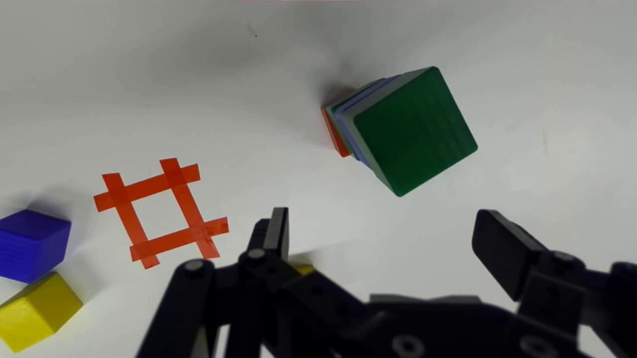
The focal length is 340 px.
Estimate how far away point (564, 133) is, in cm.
39.0
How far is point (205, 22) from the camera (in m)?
0.339
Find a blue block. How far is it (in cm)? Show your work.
Pixel: (32, 246)
Endpoints: (21, 281), (38, 212)
Size in pixels = √((38 - 21)² + (281 - 212)²) = 71 px
True size ≈ 7.3 cm
Distance from the camera = focal length × true size / size in pixels = 340 × 7.3 / 71 = 35.0 cm
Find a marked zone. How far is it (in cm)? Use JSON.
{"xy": [150, 187], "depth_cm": 37.2}
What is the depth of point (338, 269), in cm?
40.8
